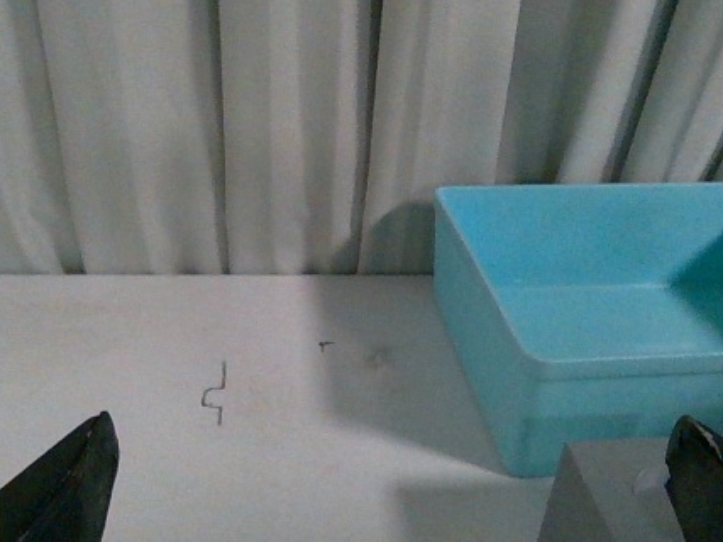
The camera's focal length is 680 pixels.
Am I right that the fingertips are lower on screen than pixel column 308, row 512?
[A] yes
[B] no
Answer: B
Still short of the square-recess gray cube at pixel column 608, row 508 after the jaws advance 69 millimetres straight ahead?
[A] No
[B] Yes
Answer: B
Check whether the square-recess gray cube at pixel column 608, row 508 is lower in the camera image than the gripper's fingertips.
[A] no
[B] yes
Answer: B
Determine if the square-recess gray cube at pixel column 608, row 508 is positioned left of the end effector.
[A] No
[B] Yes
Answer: A
